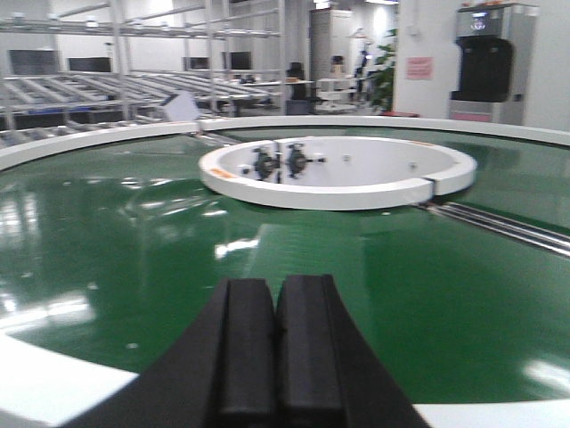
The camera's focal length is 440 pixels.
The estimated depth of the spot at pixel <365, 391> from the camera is 7.9 centimetres.
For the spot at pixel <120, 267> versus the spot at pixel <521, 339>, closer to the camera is the spot at pixel <521, 339>.
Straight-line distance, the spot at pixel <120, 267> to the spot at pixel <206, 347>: 50.9 centimetres.
